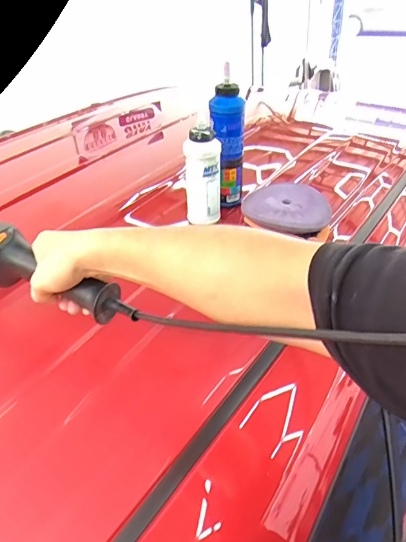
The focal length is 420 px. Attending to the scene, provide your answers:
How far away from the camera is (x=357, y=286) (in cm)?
26.5

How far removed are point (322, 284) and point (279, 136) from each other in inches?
104.01

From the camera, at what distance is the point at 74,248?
0.430 m

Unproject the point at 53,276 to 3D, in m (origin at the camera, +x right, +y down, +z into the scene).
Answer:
(-0.157, 0.006, 0.441)

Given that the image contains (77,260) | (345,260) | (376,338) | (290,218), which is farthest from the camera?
(290,218)

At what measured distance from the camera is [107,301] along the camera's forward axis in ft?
1.551

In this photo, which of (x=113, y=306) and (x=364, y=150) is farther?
(x=364, y=150)

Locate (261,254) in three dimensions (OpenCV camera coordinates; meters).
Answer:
(0.045, -0.013, 0.323)

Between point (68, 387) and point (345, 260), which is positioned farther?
point (68, 387)

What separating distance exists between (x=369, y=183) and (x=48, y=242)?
2.341 metres

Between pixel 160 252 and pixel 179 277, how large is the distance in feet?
0.104

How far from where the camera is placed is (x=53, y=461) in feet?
2.177

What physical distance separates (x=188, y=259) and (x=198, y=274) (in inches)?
0.67

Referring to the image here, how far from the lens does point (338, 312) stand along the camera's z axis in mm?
273

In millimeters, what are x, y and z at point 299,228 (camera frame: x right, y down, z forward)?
(151, -66, 654)

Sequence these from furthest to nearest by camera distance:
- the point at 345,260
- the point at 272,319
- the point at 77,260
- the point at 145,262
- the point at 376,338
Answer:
the point at 77,260
the point at 145,262
the point at 272,319
the point at 345,260
the point at 376,338

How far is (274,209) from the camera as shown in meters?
0.691

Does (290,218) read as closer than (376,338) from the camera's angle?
No

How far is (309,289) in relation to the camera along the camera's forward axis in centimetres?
29.5

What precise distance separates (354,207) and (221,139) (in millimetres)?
2197

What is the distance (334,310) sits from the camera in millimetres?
275

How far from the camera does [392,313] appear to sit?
0.795 ft

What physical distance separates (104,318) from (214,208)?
13.12 inches
